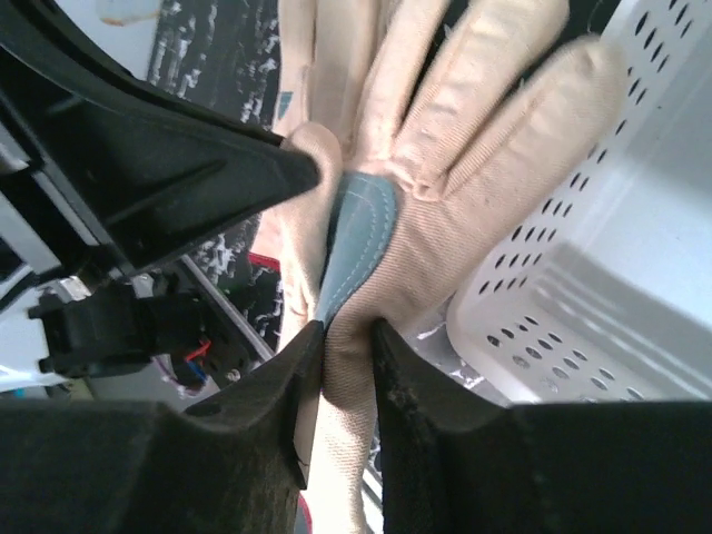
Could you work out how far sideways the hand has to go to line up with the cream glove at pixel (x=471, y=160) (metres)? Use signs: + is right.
0.038

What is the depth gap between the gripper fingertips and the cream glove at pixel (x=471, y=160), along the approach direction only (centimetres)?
3.2

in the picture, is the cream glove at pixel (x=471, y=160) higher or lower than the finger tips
higher

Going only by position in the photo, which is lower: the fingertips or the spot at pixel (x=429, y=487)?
the spot at pixel (x=429, y=487)

